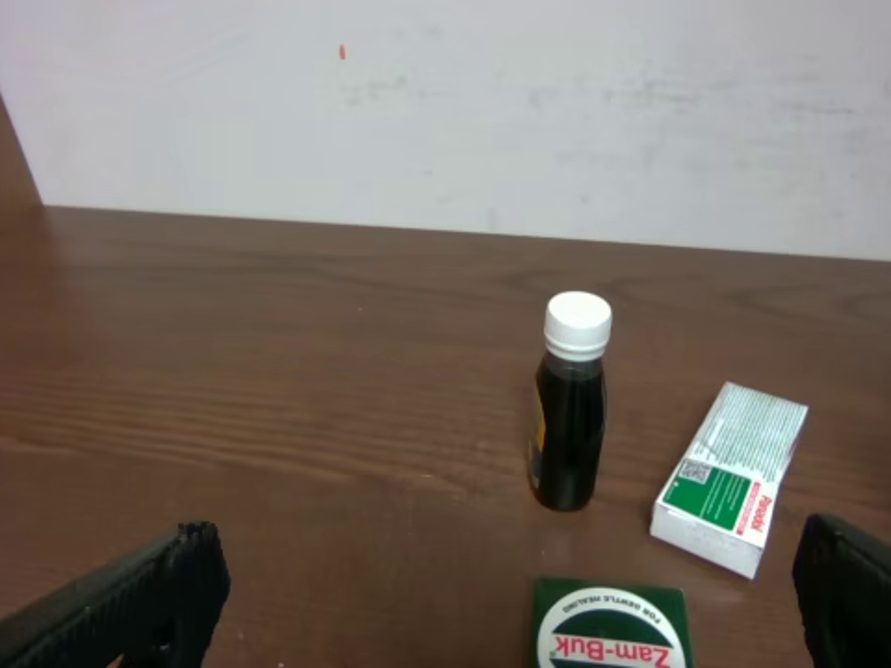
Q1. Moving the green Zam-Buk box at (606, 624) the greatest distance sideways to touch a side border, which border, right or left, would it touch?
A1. left

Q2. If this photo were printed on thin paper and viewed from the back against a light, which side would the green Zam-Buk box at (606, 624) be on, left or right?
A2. left

